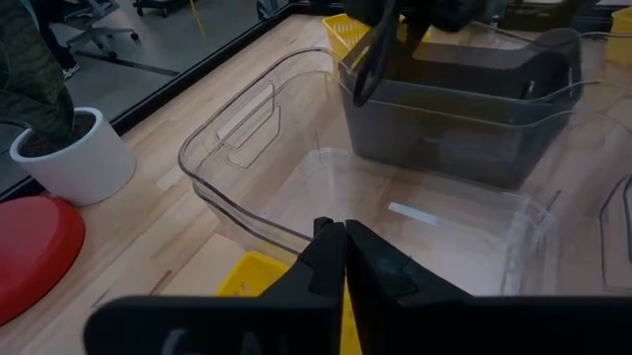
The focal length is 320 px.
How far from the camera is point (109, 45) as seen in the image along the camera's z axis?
8.864ft

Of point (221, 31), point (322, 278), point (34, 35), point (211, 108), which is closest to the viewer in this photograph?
point (322, 278)

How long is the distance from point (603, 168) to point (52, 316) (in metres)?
0.544

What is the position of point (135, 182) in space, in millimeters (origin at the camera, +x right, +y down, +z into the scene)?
(-221, 2, 384)

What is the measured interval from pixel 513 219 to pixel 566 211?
0.165 ft

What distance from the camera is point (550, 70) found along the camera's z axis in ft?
1.046

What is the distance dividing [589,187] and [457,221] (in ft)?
0.453

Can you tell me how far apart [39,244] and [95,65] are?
9.207 feet

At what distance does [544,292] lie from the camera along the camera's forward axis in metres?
0.248

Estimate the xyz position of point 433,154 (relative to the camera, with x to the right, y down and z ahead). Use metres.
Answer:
(0.115, -0.027, 0.320)

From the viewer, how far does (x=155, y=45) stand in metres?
2.624

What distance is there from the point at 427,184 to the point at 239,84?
0.348 meters

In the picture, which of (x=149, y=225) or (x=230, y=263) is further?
(x=149, y=225)

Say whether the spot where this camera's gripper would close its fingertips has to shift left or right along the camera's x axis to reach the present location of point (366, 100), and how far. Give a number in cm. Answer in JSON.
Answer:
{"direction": "right", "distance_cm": 3.4}

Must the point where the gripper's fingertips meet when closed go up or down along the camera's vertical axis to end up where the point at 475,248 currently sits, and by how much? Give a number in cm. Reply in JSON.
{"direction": "down", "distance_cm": 4.1}

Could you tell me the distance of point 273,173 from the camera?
14.53 inches

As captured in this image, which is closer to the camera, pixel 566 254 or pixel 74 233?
pixel 566 254

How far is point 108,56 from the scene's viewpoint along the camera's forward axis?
2.577 m

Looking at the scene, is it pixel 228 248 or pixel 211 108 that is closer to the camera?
pixel 228 248

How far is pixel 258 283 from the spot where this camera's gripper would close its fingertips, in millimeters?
130

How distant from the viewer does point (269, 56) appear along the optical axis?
582 mm

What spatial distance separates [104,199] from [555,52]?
0.510m

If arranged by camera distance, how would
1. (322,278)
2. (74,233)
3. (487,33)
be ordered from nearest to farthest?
1. (322,278)
2. (74,233)
3. (487,33)

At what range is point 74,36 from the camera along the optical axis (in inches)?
103.73

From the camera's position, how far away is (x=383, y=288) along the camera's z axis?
63 millimetres

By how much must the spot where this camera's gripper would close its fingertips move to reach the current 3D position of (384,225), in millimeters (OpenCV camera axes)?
(53, 23, 196)

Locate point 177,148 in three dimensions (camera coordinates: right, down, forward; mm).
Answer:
(-187, -43, 421)
